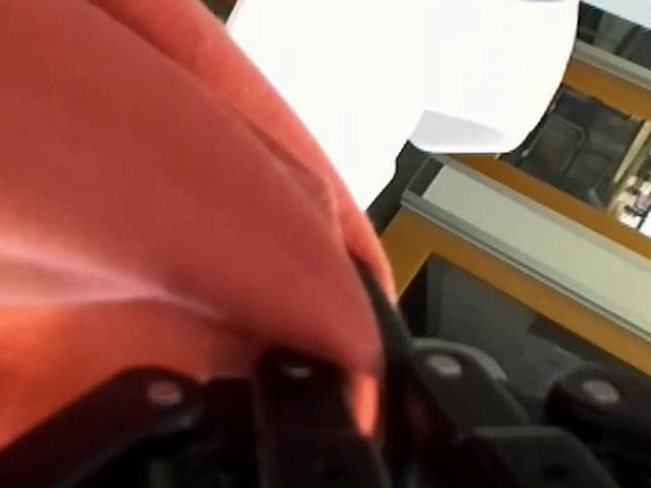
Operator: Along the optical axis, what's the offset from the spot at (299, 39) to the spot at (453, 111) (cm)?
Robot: 74.8
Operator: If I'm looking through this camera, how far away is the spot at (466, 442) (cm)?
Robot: 11.1
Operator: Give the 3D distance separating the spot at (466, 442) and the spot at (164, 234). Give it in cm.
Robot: 5.2
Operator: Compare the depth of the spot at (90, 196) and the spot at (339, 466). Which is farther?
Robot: spot at (90, 196)
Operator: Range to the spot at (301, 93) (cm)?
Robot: 131.2
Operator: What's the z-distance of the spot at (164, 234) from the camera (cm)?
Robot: 13.7
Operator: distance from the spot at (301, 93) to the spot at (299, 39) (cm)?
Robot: 9.6
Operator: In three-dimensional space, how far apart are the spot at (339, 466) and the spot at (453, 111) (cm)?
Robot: 192.2
